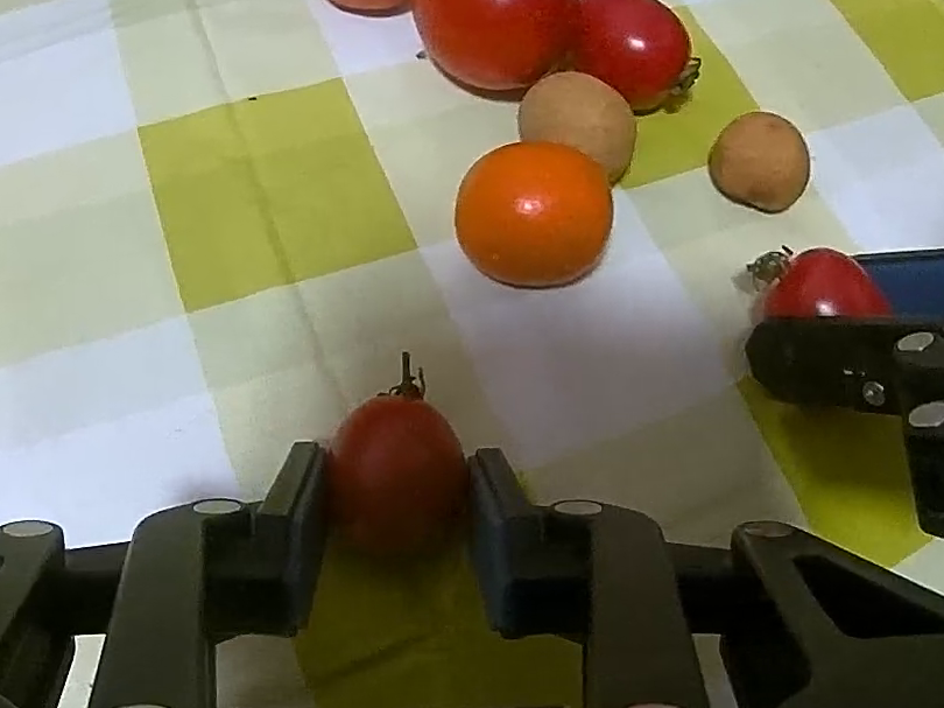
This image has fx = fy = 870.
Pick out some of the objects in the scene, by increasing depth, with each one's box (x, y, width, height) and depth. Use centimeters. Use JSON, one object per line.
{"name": "orange fruit", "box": [455, 142, 158, 145], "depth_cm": 17.9}
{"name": "brown round fruit", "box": [517, 71, 119, 111], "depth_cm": 19.8}
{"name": "brown round fruit", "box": [709, 111, 101, 101], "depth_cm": 19.9}

